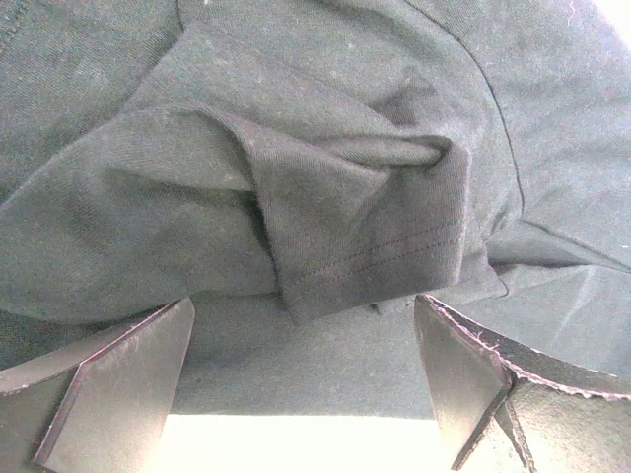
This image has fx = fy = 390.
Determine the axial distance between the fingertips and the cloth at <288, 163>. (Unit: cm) 1.9
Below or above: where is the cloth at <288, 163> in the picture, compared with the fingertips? above
